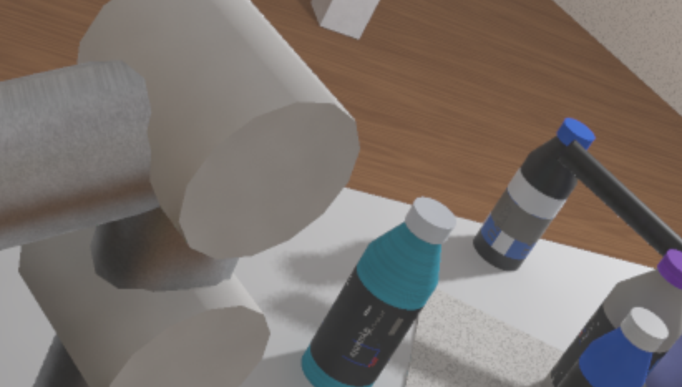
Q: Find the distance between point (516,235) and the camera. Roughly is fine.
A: 966 mm
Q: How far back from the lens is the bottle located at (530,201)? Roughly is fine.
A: 949 mm
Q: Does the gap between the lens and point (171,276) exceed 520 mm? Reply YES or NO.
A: NO
